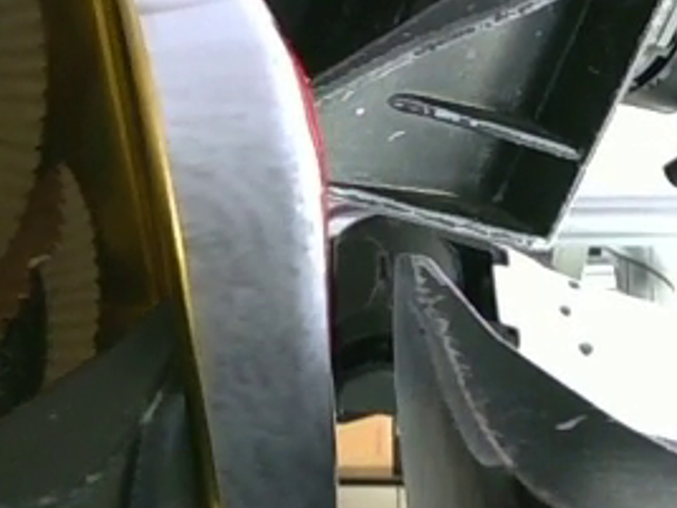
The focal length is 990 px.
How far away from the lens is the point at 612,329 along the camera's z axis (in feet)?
1.543

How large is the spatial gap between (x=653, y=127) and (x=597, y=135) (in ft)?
1.957

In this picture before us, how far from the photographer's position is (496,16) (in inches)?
7.62

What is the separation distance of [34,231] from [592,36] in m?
0.142

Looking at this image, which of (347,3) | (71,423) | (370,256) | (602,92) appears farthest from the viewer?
(370,256)

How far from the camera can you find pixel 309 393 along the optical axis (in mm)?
103

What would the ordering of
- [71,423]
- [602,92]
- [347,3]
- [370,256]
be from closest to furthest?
[71,423] < [602,92] < [347,3] < [370,256]

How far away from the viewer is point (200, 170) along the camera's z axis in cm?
9.7

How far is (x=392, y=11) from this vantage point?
10.44 inches

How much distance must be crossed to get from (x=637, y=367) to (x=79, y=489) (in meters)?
0.432

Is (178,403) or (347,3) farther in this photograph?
(347,3)

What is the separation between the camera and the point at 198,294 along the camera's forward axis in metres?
0.097

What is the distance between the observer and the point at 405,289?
0.421 feet

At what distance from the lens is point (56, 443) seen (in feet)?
0.261

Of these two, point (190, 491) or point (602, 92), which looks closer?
point (190, 491)

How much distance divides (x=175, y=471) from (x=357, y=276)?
0.354m

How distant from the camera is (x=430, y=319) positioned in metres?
0.115

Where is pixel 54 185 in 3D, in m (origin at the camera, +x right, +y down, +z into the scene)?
(-0.073, -0.018, 0.250)

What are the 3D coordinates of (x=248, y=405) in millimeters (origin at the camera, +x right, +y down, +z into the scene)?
(-9, 15, 101)

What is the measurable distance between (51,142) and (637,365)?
0.314 m

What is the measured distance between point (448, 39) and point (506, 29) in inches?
0.62

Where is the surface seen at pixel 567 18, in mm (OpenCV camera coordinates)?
(49, -50, 209)
